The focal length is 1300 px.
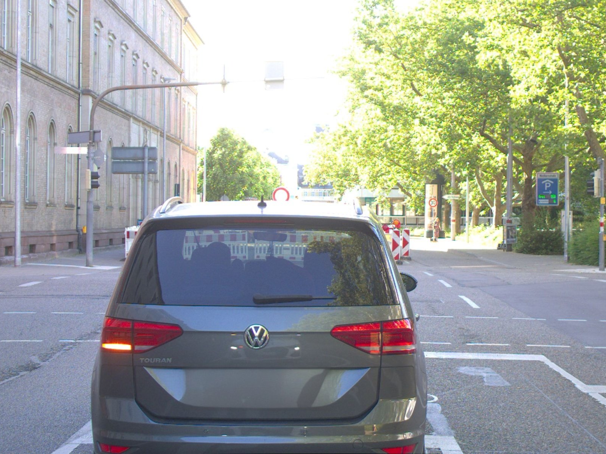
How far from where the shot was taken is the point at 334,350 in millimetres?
6080

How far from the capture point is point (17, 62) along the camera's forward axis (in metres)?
36.8

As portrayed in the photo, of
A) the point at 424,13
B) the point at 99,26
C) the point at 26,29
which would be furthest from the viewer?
the point at 424,13

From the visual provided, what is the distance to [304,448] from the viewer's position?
601cm

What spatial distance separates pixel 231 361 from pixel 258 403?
234mm

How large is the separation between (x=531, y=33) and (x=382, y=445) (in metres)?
41.8

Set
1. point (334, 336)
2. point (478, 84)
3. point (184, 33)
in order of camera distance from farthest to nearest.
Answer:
point (184, 33) > point (478, 84) > point (334, 336)

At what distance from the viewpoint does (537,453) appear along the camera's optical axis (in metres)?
8.53

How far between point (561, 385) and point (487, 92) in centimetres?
4518

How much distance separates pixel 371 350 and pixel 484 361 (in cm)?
799

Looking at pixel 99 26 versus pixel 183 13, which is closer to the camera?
pixel 99 26

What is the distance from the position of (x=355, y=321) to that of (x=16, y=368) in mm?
7629

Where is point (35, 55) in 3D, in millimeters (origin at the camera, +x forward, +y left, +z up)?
(39175, 8061, 5140)

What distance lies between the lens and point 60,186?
42843 millimetres

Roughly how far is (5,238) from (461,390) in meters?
25.7

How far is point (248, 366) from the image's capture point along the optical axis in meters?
6.08

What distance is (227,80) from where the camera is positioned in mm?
38726

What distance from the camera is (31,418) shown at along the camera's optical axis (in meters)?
9.83

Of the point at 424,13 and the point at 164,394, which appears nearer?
the point at 164,394

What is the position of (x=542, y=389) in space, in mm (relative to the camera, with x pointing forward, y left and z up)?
(11858, -2194, -1475)

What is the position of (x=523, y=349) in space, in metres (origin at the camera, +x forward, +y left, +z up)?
(15.24, -2.59, -1.43)

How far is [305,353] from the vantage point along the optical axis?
6076 mm

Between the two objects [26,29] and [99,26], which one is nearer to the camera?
[26,29]
